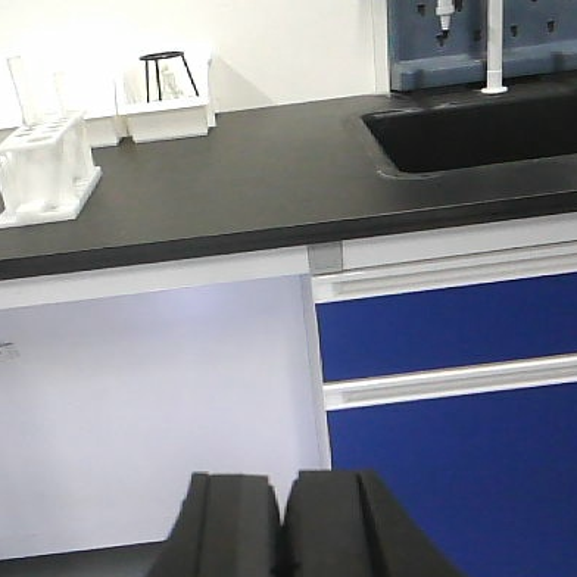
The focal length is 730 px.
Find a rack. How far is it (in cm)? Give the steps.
Pixel: (41, 168)
Edge pixels: (37, 124), (50, 222)
Span in the image = sqrt((50 - 37)^2 + (222 - 124)^2) = 99 px
Physical span: about 12.8 cm
Depth = focal length * physical span / span in the image = 730 * 12.8 / 99 = 94.4 cm
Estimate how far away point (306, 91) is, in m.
1.447
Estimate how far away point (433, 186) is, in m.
0.844
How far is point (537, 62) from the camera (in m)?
1.324
